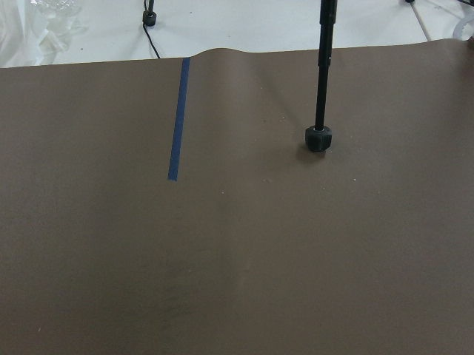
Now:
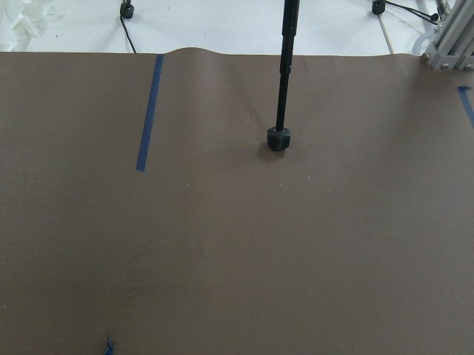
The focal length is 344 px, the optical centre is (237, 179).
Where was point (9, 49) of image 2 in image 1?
[36, 64]
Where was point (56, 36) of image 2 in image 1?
[81, 49]
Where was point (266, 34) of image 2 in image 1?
[292, 31]
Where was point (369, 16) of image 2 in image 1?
[401, 4]
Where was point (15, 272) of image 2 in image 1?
[48, 292]
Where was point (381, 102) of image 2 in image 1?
[429, 92]
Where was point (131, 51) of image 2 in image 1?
[155, 57]
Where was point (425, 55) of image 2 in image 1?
[472, 38]
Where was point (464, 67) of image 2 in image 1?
out of view
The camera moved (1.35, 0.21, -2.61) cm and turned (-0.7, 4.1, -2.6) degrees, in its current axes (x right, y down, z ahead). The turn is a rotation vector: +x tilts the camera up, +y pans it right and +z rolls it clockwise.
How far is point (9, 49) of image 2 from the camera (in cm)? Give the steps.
In image 1: (36, 64)
Lens distortion: small
Without the rotation = (36, 64) rotated by (0.7, -4.1, 2.6) degrees = (6, 44)
Disparity in y = 44 − 49 = -5 px, too small to triangulate
Depth by eye ≈ 62.5 cm
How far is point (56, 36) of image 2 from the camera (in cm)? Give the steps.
In image 1: (81, 49)
Lens distortion: small
Without the rotation = (81, 49) rotated by (0.7, -4.1, 2.6) degrees = (56, 32)
Disparity in y = 32 − 36 = -4 px, too small to triangulate
Depth by eye ≈ 65.6 cm
